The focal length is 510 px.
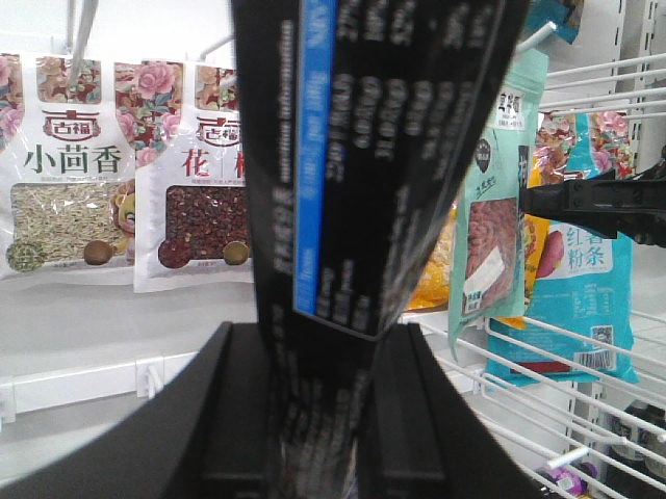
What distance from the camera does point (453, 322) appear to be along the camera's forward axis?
324 millimetres

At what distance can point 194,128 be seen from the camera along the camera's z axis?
43.2 cm

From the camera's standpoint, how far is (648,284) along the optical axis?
94.9 centimetres

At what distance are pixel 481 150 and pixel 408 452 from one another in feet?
0.86

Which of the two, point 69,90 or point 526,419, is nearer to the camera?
point 69,90

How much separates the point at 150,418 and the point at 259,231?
0.111ft

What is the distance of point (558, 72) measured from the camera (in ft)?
2.48

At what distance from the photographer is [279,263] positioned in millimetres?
69

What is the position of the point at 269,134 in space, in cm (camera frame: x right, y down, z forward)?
(-0.6, -1.1, 6.1)

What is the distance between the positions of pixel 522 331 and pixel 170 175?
1.712 ft

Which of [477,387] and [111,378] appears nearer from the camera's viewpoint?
[111,378]

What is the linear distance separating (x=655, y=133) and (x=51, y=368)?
982mm

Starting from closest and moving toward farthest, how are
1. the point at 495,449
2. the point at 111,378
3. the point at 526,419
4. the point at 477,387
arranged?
the point at 495,449 → the point at 111,378 → the point at 477,387 → the point at 526,419

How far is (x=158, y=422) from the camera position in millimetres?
76

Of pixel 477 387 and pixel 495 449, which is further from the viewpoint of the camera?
pixel 477 387

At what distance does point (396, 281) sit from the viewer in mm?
67

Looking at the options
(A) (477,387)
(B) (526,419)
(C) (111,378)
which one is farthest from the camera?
(B) (526,419)

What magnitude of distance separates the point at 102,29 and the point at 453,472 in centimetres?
49.6

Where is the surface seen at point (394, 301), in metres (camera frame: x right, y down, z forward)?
(0.010, 0.010, 0.069)

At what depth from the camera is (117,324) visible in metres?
0.52

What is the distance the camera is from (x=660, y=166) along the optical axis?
311 millimetres

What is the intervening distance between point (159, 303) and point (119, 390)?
91 mm

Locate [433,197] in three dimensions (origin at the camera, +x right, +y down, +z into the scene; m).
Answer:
(0.014, -0.004, 0.062)
